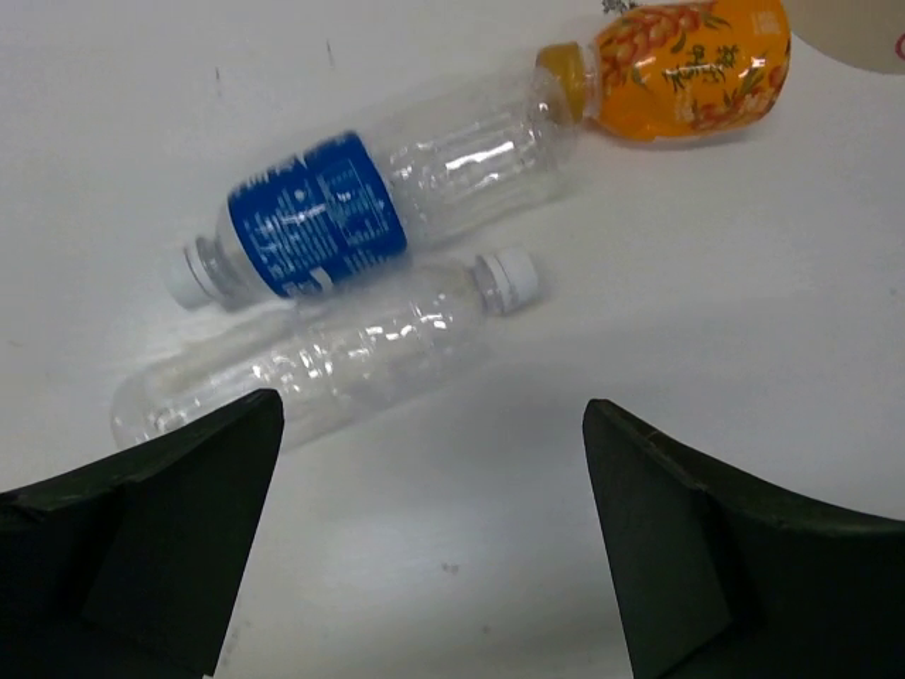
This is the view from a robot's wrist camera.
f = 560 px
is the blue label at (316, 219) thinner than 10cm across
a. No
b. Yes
b
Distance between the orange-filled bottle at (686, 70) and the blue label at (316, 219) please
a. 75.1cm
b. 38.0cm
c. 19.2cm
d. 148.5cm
c
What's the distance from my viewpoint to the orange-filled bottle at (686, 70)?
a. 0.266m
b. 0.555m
a
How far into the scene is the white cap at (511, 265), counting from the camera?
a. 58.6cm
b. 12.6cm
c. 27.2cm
c
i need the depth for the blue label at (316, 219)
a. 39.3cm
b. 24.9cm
b
